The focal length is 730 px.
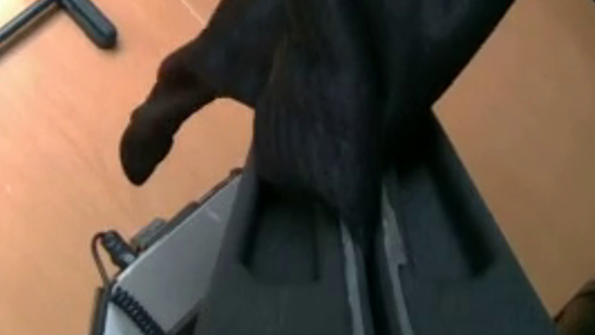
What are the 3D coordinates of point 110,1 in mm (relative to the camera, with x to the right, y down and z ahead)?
(-323, -288, 1219)

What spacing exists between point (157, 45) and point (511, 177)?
76.6 centimetres

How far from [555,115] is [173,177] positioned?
86.3cm

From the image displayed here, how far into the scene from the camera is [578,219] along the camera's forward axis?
61.28 inches

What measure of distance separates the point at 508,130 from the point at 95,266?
879mm

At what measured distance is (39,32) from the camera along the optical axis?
1.163 m

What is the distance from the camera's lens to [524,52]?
1.579 meters

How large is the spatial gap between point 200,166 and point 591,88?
3.094ft

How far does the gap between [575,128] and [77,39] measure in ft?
3.513

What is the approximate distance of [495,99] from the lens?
1525 millimetres

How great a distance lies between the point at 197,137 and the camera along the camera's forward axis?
1.245 m

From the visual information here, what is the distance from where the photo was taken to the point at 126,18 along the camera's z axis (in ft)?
4.026

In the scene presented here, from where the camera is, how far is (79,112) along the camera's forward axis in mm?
1171

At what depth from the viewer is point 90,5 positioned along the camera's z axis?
1.180m

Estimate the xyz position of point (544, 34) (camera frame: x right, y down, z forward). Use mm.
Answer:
(554, -301, 1612)

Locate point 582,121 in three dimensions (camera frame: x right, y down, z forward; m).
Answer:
(0.632, -0.104, 1.612)

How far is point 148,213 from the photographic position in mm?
1194

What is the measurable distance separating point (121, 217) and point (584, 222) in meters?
0.974
